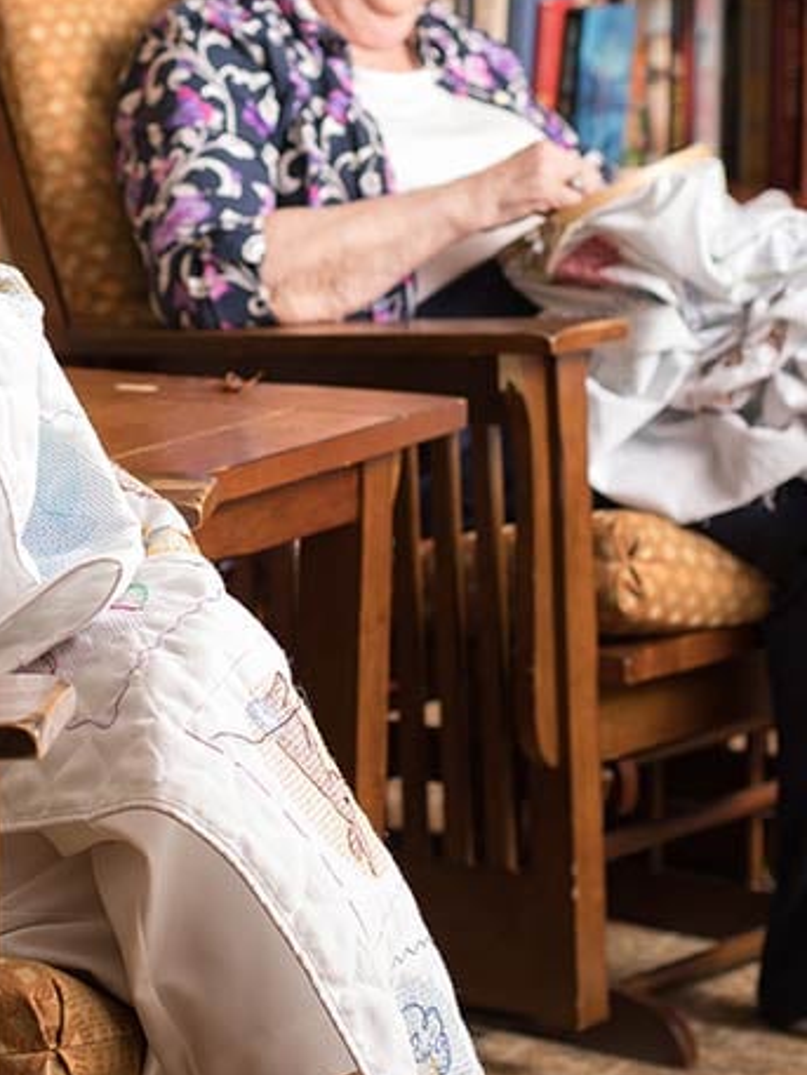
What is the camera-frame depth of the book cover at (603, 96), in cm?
716.1
